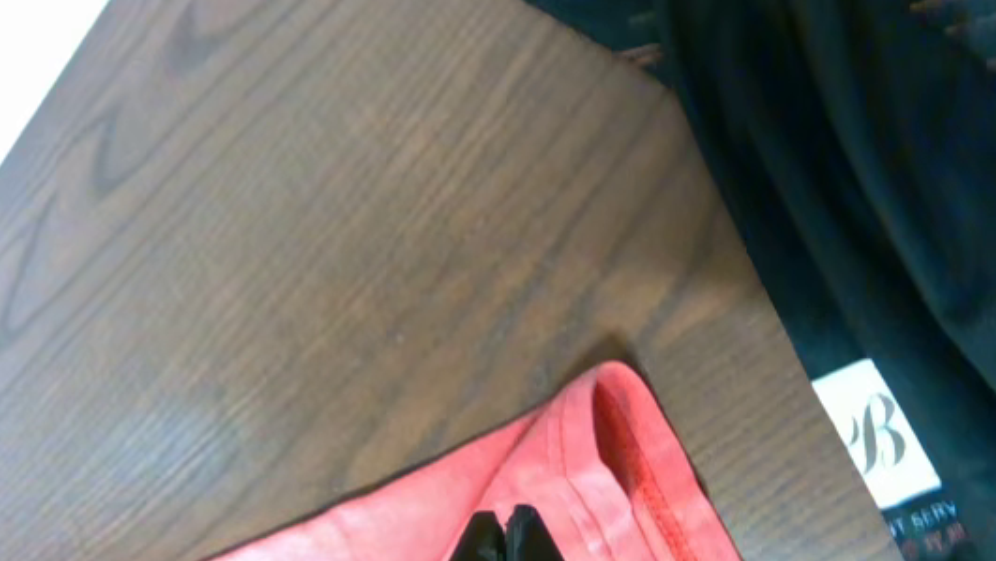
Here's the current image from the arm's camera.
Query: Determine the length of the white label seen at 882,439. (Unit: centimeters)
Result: 3.8 cm
